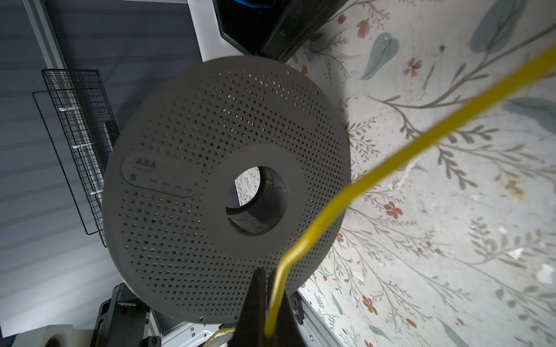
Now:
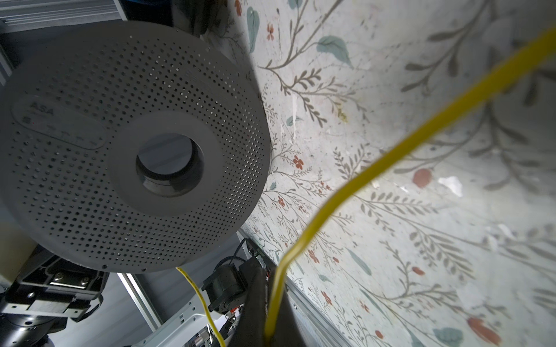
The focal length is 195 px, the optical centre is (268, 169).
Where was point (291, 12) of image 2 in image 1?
[470, 55]
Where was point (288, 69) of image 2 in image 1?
[428, 113]
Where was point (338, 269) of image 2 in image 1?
[412, 333]
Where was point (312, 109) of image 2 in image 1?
[453, 166]
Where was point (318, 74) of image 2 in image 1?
[489, 133]
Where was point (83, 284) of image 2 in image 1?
moved
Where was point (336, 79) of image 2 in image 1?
[527, 149]
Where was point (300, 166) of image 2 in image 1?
[394, 215]
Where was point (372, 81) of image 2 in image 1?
out of view
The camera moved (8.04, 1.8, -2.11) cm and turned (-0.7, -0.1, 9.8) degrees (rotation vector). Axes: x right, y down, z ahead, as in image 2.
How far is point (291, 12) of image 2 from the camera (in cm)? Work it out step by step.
Same point in image 1: (470, 55)
Lens distortion: small, but non-square pixels can throw off triangulation
Depth by eye ≈ 12.2 cm
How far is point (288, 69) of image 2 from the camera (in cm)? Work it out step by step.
Same point in image 1: (428, 113)
Lens distortion: small, but non-square pixels can throw off triangulation
Depth by eye ≈ 14.5 cm
